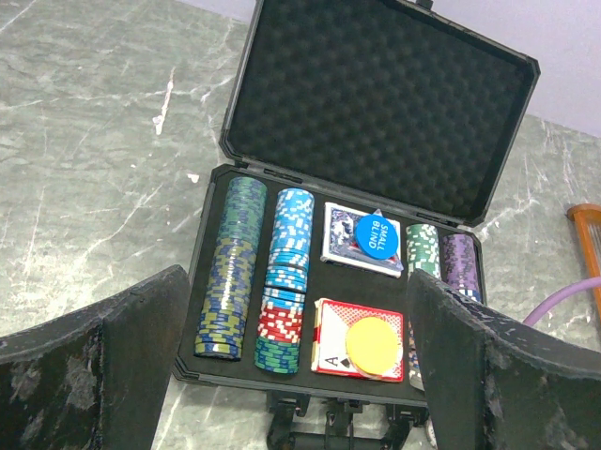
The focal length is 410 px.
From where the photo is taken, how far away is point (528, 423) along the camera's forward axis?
6.4 centimetres

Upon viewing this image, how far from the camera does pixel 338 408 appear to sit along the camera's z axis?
14.69 inches

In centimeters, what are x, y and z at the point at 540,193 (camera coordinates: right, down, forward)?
(40.2, -5.3, 66.2)

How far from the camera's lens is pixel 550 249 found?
0.61 metres

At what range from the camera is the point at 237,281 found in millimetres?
357

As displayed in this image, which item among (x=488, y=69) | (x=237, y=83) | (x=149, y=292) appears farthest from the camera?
(x=488, y=69)

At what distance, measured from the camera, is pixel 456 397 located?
96 mm

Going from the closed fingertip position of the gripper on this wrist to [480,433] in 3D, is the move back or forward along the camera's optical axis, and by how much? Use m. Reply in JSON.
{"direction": "back", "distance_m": 0.066}

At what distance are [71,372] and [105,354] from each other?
0.040 feet

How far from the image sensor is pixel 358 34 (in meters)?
0.43

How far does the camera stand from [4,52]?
1.444 ft

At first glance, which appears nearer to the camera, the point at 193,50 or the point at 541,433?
the point at 541,433

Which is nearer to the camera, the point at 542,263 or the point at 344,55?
the point at 344,55

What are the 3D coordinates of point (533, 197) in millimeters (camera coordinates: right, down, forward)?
(385, -46, 652)

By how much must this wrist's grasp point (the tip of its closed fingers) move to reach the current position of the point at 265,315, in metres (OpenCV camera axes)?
(-0.030, 0.062, 0.210)

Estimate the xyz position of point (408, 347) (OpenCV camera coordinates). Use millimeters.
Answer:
(108, 123, 402)

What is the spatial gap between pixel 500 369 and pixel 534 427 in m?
0.01

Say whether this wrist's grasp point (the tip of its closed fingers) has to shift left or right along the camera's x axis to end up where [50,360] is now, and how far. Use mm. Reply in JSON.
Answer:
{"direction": "left", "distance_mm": 43}

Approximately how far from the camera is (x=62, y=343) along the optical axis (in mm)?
78

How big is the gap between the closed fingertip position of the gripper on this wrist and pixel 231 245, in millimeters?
229

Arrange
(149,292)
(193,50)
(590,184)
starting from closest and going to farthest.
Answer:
(149,292), (193,50), (590,184)

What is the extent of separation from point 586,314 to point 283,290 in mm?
497

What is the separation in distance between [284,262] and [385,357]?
4.94 inches

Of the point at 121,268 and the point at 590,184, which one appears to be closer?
the point at 121,268

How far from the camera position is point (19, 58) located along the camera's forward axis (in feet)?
1.45

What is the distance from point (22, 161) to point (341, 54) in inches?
13.34

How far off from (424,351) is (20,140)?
0.44m
